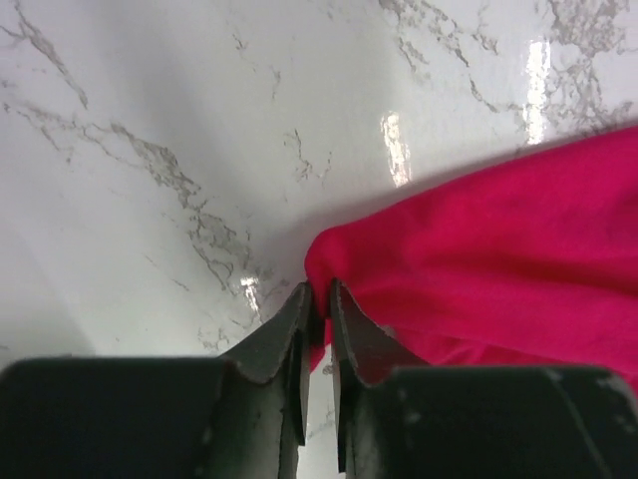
Tell me the sideways offset of the red cloth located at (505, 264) relative to the end effector.
(A) 0.08 metres left
(B) 0.08 metres right
Answer: (B) 0.08 metres right
